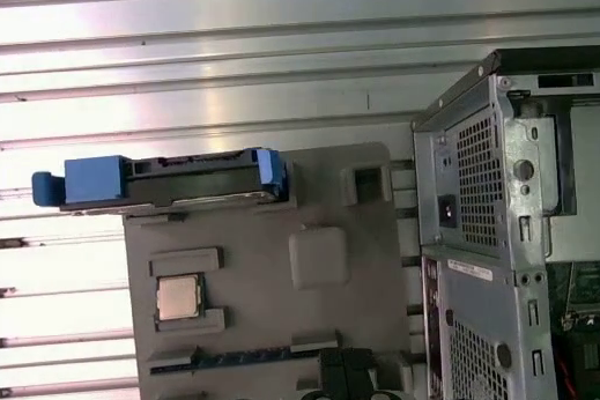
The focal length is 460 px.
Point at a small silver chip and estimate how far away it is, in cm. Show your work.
Pixel: (179, 291)
Edges: (177, 275), (180, 318)
Apparent span = sqrt((180 - 177)**2 + (318 - 275)**2) = 43 px
Physical span ~ 3.3 cm
Depth = focal length * physical span / apparent span = 460 * 3.3 / 43 = 35.3 cm
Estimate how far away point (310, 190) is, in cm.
37.1
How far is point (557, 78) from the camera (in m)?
0.21
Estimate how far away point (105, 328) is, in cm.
37.0
